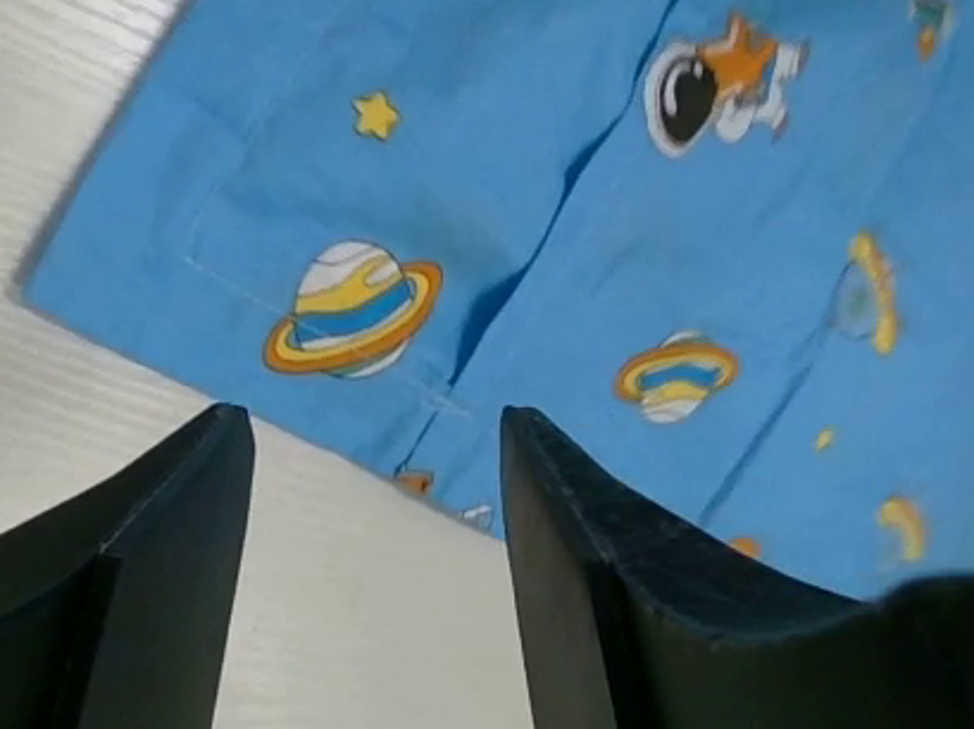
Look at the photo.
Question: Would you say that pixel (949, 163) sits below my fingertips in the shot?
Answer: No.

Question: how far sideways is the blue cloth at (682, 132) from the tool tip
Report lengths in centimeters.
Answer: Right 10.0 cm.

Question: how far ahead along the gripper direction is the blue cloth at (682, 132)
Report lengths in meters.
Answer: 0.167 m.

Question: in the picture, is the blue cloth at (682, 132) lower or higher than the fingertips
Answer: Higher.

